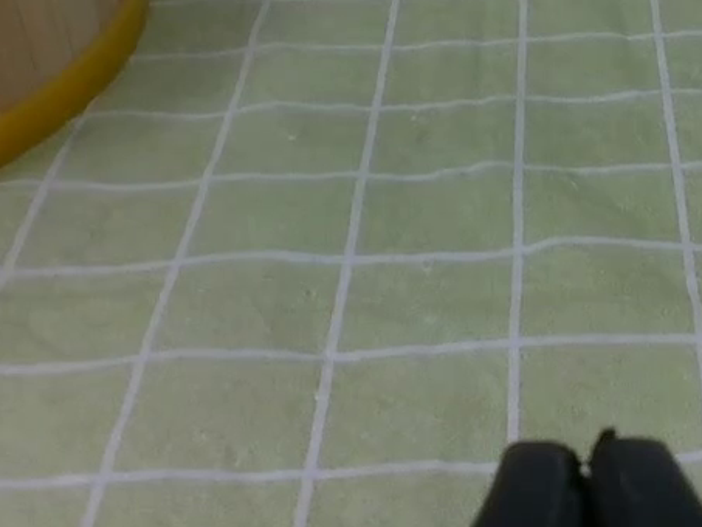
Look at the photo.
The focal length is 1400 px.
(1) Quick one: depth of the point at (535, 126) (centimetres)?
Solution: 42.9 cm
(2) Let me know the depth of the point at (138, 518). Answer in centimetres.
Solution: 32.6 cm
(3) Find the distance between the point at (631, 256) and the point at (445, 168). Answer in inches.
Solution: 2.7 in
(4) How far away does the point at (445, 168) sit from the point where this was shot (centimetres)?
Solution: 41.6 cm
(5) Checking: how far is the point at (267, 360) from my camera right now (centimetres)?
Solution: 36.0 cm
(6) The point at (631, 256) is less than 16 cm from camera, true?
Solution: no
